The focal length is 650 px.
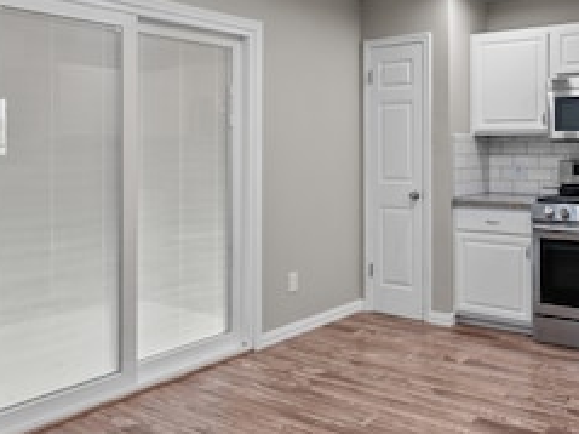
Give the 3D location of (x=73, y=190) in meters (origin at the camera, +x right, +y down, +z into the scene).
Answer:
(-1.04, -0.16, 3.37)

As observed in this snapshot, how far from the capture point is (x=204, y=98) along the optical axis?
4023 mm

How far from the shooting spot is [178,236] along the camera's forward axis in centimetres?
398

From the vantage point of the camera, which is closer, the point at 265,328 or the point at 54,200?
the point at 54,200

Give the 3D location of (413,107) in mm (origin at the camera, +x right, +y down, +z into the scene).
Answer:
(943, -831, 4784)

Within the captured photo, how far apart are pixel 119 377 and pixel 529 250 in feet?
8.64

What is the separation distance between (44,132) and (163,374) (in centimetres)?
151

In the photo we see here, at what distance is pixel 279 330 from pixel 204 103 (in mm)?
1595

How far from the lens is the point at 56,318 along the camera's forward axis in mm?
3409

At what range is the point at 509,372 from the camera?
381 centimetres

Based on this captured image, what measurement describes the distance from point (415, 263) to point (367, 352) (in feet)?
3.08

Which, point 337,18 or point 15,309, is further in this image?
point 337,18

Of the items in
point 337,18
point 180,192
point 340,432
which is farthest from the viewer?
point 337,18

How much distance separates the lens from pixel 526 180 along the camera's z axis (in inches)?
195

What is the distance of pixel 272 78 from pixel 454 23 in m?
1.44

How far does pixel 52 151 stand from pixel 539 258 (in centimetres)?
301

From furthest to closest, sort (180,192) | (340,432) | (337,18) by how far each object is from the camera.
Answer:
(337,18) → (180,192) → (340,432)

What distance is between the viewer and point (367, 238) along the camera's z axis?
5.14 meters

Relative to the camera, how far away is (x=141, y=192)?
3.73 m

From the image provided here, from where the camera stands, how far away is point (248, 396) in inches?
143

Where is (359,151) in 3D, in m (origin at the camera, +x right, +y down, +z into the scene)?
(0.57, -0.53, 5.07)

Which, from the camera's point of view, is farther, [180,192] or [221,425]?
[180,192]

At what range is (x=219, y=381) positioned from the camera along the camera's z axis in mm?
3869
